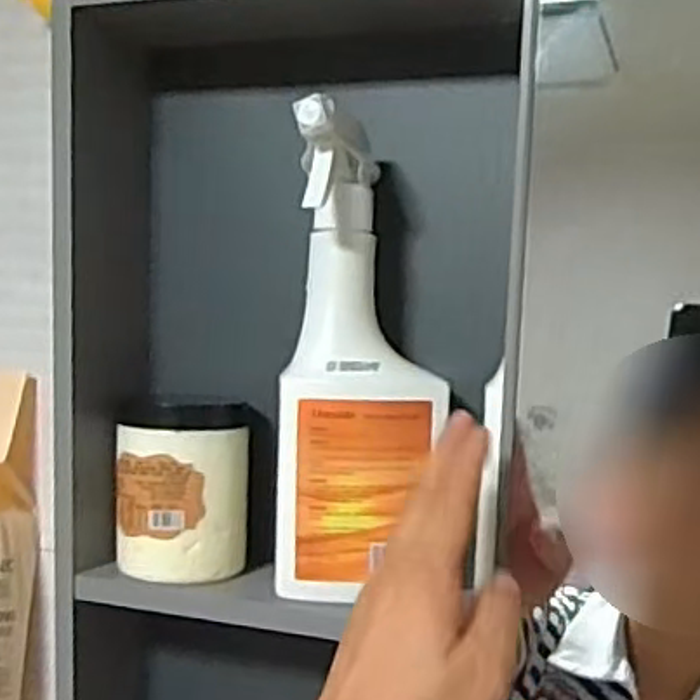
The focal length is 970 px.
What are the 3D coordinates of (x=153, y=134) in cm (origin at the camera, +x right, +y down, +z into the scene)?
(-11.8, -12.6, 59.5)

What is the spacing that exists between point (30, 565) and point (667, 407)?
21.20 inches

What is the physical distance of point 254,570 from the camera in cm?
56.4

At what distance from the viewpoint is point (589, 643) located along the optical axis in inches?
33.89

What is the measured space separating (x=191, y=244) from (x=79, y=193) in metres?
0.091

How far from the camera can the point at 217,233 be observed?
612mm

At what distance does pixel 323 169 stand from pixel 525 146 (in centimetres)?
10.1

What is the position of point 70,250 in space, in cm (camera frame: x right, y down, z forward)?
(-15.0, -5.1, 52.6)

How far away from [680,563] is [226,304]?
48.1 cm

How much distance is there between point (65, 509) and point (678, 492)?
0.544 metres

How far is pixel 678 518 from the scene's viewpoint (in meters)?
0.841

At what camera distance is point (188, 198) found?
60.1cm

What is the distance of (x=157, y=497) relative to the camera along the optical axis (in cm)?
51.5

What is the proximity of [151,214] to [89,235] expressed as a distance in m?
0.065

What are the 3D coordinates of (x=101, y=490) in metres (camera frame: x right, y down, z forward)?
(-0.141, 0.081, 0.538)

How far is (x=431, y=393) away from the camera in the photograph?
1.641 feet

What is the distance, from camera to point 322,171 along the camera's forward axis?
478 mm

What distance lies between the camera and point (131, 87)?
0.578 m
